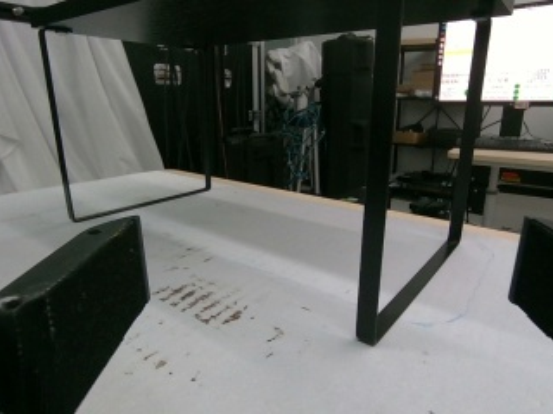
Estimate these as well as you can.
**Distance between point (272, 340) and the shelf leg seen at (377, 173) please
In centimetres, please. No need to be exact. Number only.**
11

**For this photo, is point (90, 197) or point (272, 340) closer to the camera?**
point (272, 340)

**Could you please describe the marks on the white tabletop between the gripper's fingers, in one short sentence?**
There are patchy, dark brownish streaks and specks on the white surface.

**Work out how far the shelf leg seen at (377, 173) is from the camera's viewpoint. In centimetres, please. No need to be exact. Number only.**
18

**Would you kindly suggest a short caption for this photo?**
Gripper facing a black metal-framed stand

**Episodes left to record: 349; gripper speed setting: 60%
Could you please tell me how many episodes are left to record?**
349 episodes

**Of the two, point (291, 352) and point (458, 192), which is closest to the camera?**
point (291, 352)

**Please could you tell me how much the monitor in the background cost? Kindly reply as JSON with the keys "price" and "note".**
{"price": null, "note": "The price can't be told from the photo."}

